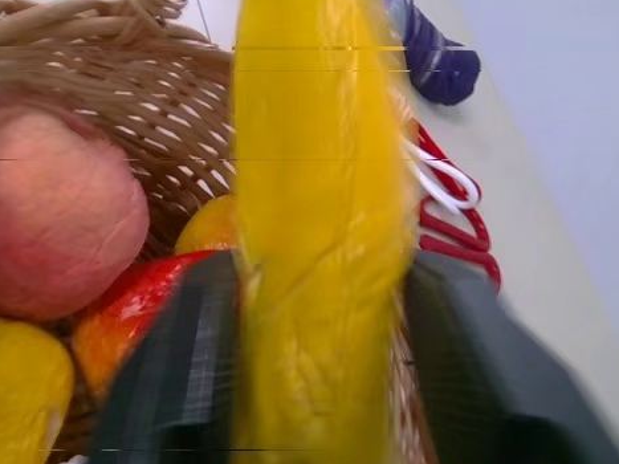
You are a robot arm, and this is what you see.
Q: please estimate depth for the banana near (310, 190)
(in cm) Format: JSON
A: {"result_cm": 8.4}
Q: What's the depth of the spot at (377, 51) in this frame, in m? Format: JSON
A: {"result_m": 0.094}
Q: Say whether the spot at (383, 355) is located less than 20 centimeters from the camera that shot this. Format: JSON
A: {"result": true}
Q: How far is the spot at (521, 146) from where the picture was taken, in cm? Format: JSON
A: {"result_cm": 59.6}
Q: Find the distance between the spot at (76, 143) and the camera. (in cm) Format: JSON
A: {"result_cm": 15.0}
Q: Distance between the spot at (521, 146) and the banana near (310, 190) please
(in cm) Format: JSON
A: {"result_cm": 56.8}
